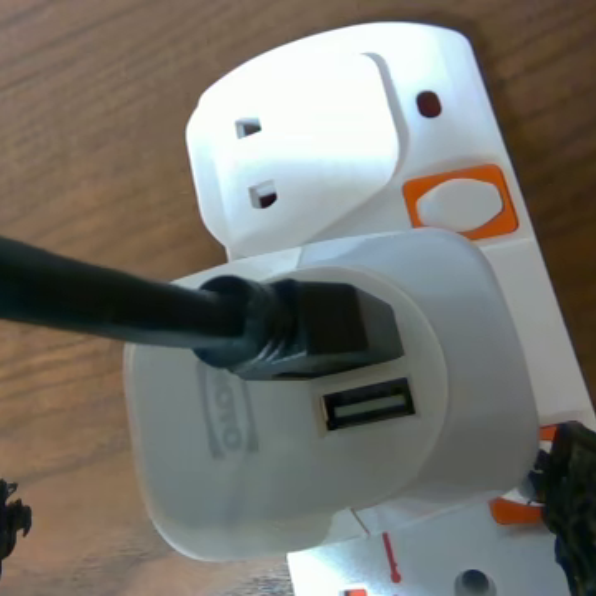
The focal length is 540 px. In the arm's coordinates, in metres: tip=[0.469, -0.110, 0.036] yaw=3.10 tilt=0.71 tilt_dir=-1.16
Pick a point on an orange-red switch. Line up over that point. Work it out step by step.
Orange-red switch: at (456, 202)
Spot straight below the gripper: (252, 492)
Gap right in the image ≈ 0.038 m
Gap up in the image ≈ 0.057 m
Image right, in the arm's axes = (cos(yaw), sin(yaw)) = (cos(3.10), sin(3.10)) = (-0.999, 0.042)
Image up, in the arm's axes = (-sin(yaw), cos(yaw)) = (-0.042, -0.999)
Move = gap right × image right + gap up × image up = 0.038 × (-0.999, 0.042) + 0.057 × (-0.042, -0.999) = (-0.040, -0.055) m
Target = tip + move = (0.469, -0.110) + (-0.040, -0.055) = (0.429, -0.165) m
Distance to move = √((-0.040)² + (-0.055)²) = 0.068 m
Lined up before moving (within 0.02 m)? 0.068 ≥ 0.02, so no
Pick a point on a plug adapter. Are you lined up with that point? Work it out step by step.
Plug adapter: at (292, 413)
Spot straight below the gripper: (252, 492)
Gap right in the image ≈ 0.011 m
Gap up in the image ≈ 0.014 m
Image right, in the arm's axes = (cos(yaw), sin(yaw)) = (cos(3.10), sin(3.10)) = (-0.999, 0.042)
Image up, in the arm's axes = (-sin(yaw), cos(yaw)) = (-0.042, -0.999)
Move = gap right × image right + gap up × image up = 0.011 × (-0.999, 0.042) + 0.014 × (-0.042, -0.999) = (-0.012, -0.014) m
Target = tip + move = (0.469, -0.110) + (-0.012, -0.014) = (0.457, -0.124) m
Distance to move = √((-0.012)² + (-0.014)²) = 0.018 m
Lined up (within 0.02 m)? 0.018 < 0.02, so yes
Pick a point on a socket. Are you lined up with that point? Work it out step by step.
Socket: at (393, 115)
Spot straight below the gripper: (252, 492)
Gap right in the image ≈ 0.026 m
Gap up in the image ≈ 0.076 m
Image right, in the arm's axes = (cos(yaw), sin(yaw)) = (cos(3.10), sin(3.10)) = (-0.999, 0.042)
Image up, in the arm's axes = (-sin(yaw), cos(yaw)) = (-0.042, -0.999)
Move = gap right × image right + gap up × image up = 0.026 × (-0.999, 0.042) + 0.076 × (-0.042, -0.999) = (-0.029, -0.075) m
Target = tip + move = (0.469, -0.110) + (-0.029, -0.075) = (0.440, -0.185) m
Distance to move = √((-0.029)² + (-0.075)²) = 0.080 m
Lined up (within 0.02 m)? 0.080 ≥ 0.02, so no
